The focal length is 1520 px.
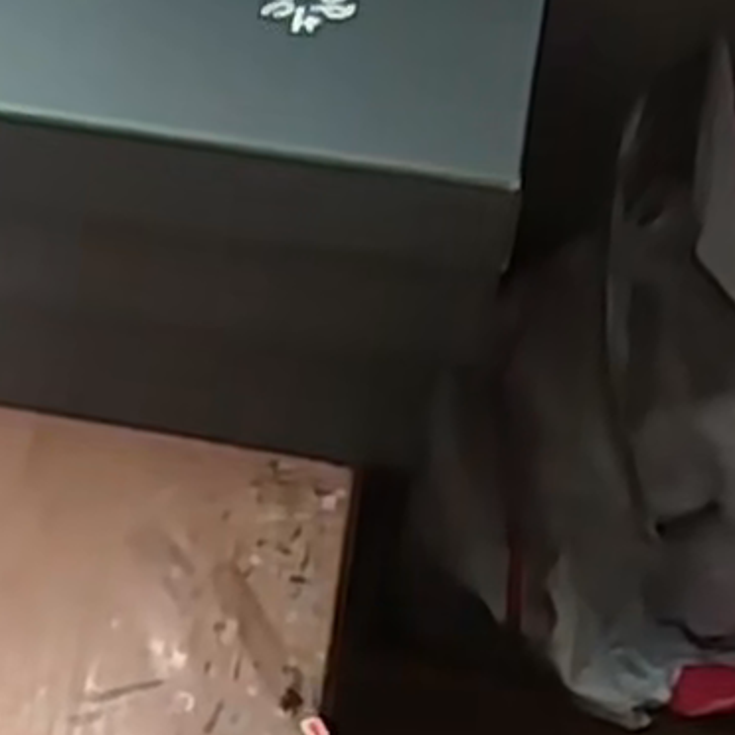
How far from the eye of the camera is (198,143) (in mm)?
510

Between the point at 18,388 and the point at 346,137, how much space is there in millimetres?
234

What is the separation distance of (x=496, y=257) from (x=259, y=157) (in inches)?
3.41

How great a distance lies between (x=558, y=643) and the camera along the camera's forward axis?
0.866 meters

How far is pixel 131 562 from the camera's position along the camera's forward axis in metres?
0.625

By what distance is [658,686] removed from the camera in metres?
0.882

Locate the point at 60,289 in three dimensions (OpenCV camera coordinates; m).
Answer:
(-0.117, -0.030, 0.579)

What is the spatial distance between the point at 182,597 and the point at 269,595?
3.6 cm

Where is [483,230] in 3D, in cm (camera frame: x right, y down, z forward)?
(3.8, -4.5, 51.3)

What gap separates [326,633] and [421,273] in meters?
0.165

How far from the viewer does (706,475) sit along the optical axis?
90.4cm

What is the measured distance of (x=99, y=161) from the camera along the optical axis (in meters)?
0.523

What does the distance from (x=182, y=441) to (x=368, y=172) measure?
19.9 cm

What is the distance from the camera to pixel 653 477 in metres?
0.934

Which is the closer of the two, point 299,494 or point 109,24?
point 109,24

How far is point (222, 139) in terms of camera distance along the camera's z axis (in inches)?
20.03

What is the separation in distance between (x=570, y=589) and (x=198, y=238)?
16.20 inches

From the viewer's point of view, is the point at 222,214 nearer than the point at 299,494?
Yes

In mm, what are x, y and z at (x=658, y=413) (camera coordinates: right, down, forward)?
(177, 29, 945)

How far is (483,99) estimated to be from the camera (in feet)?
1.720
